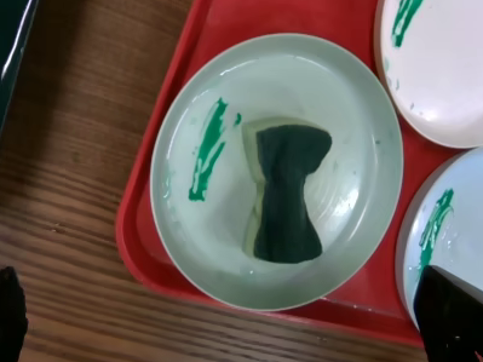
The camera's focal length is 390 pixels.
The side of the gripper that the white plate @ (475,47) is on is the right.
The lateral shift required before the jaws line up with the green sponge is 4.1 cm to the right.
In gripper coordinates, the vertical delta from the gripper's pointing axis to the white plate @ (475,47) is 0.8 cm up.
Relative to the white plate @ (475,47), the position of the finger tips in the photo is lower.
